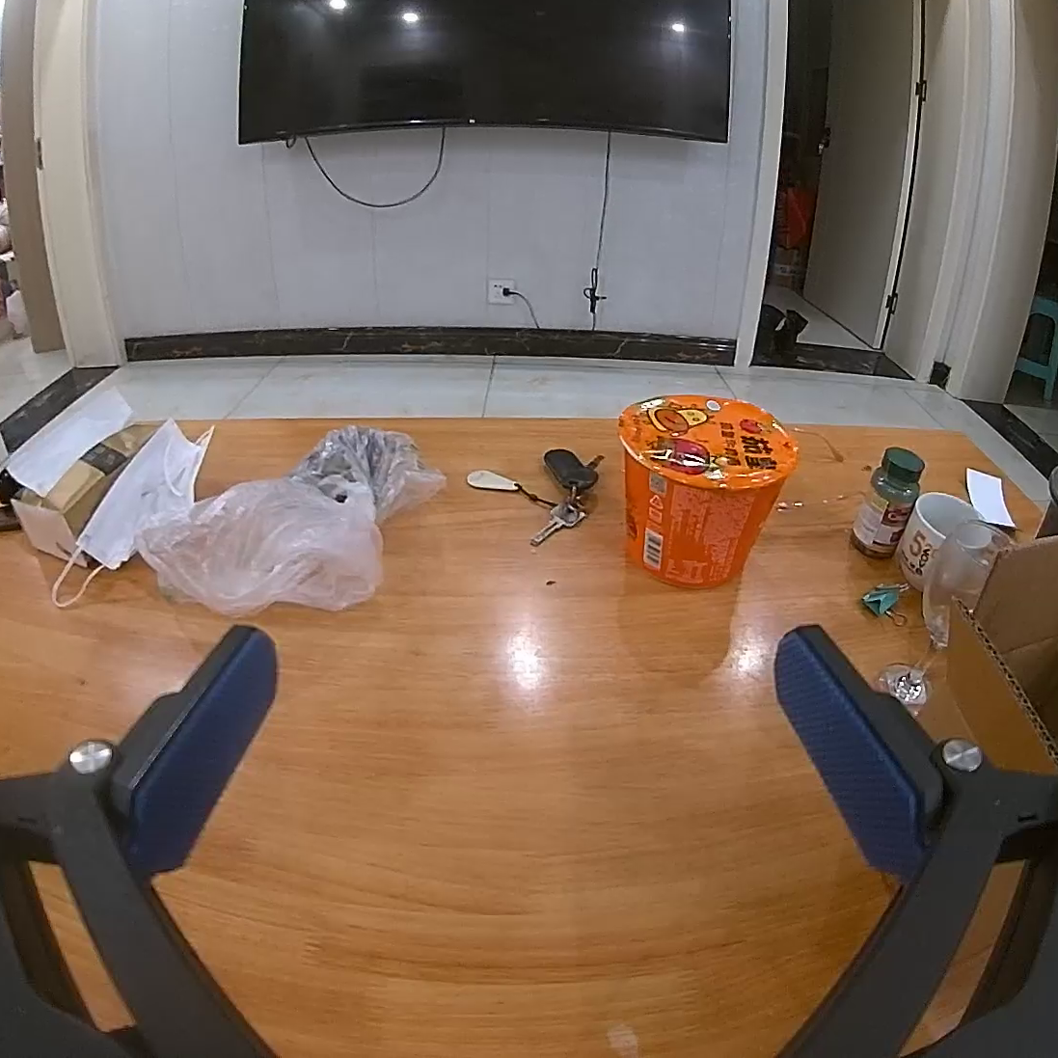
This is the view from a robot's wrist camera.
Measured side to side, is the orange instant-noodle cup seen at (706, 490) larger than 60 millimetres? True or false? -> True
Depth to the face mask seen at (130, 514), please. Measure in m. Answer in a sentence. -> Relative to the camera, the face mask seen at (130, 514) sits at a depth of 0.449 metres.
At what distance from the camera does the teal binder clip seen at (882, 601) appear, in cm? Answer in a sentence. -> In camera coordinates, the teal binder clip seen at (882, 601) has a depth of 40.4 centimetres.
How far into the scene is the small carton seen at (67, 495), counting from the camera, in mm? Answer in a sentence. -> Looking through the camera, the small carton seen at (67, 495) is about 404 millimetres away.
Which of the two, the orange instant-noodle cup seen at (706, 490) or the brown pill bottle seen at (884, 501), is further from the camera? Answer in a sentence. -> Between the orange instant-noodle cup seen at (706, 490) and the brown pill bottle seen at (884, 501), the more distant from the lens is the brown pill bottle.
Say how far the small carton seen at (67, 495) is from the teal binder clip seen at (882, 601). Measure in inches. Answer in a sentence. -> The small carton seen at (67, 495) and the teal binder clip seen at (882, 601) are 27.4 inches apart.
